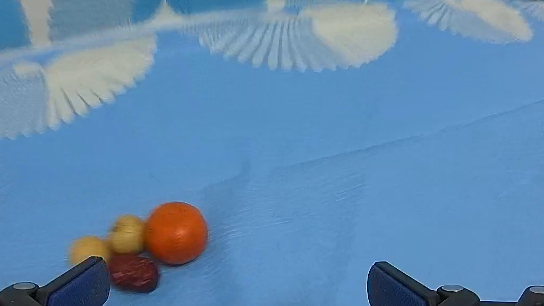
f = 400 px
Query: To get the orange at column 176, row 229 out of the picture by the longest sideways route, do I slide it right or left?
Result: Right
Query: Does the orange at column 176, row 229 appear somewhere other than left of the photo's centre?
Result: No
